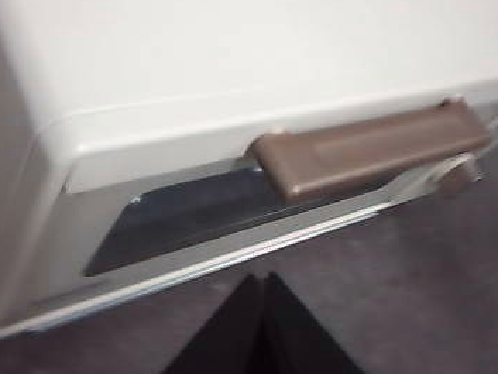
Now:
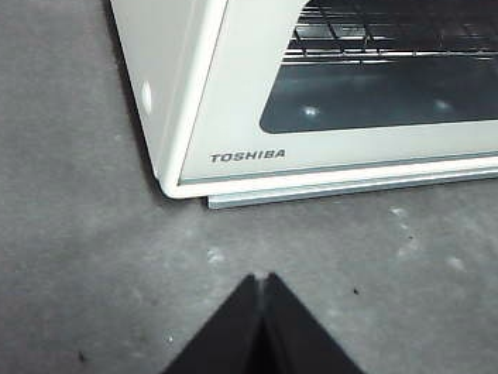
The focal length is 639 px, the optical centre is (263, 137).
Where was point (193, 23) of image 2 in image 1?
[7, 228]
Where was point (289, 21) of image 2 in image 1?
[112, 216]
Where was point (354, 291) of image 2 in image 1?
out of view
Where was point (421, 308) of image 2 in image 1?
out of view
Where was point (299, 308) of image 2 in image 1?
on the gripper
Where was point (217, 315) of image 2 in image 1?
on the gripper
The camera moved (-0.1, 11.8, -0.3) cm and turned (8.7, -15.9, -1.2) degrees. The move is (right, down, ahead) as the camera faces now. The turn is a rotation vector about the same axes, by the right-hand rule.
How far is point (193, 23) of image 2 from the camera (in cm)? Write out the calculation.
Match in image 1: (7, 228)
Lens distortion: small
Corrected for the turn = (7, 228) rotated by (-8.7, 15.9, 1.2) degrees = (189, 317)
Shift in y = 317 - 23 = 294 px
Pixels from centre = 317 - 137 = 180 px
Depth = (focal length * move down - pixels from centre * move ahead) / shift = (639 * 11.8 - 180 * (-0.3)) / 294 = (7540.2 - (-54)) / 294 = 7594.2 / 294 = 25.8 cm
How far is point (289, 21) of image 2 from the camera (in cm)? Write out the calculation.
Match in image 1: (112, 216)
Lens distortion: small
Corrected for the turn = (112, 216) rotated by (-8.7, 15.9, 1.2) degrees = (288, 313)
Shift in y = 313 - 21 = 292 px
Pixels from centre = 313 - 137 = 176 px
Depth = (focal length * move down - pixels from centre * move ahead) / shift = (639 * 11.8 - 176 * (-0.3)) / 292 = (7540.2 - (-52.8)) / 292 = 7593 / 292 = 26.0 cm
